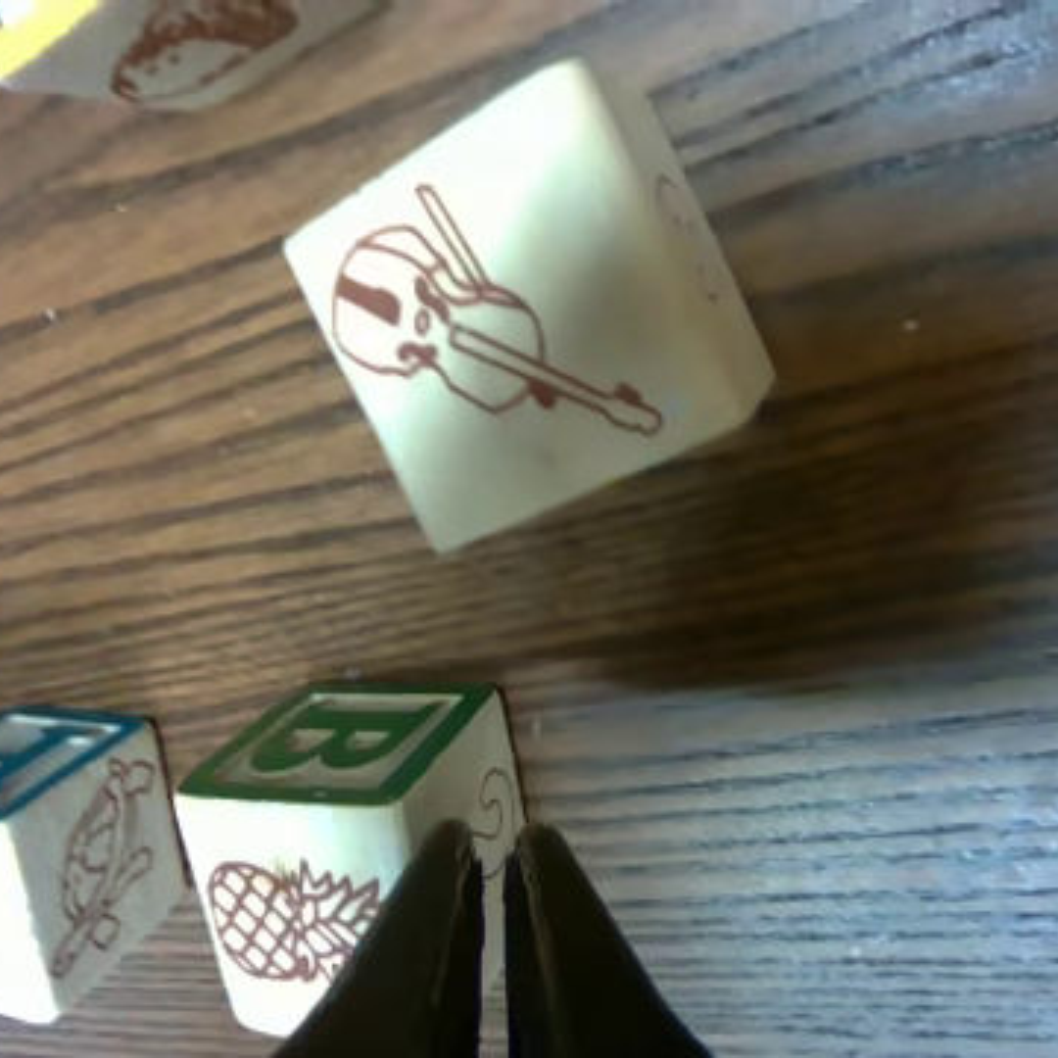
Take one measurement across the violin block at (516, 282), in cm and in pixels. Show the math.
True size ~ 3.0 cm
Edges: (444, 130), (612, 480)
Size in the image = sqrt((612 - 444)**2 + (480 - 130)**2) = 388 px
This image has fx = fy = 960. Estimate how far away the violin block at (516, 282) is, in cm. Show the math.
Depth = focal length * true size / size in the image = 960 * 3.0 / 388 = 7.4 cm
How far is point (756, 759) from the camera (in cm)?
11.0
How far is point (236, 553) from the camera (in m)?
0.129
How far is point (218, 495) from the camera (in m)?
0.127
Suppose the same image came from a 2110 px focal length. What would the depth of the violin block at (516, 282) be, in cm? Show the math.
Depth = focal length * true size / size in the image = 2110 * 3.0 / 388 = 16.3 cm
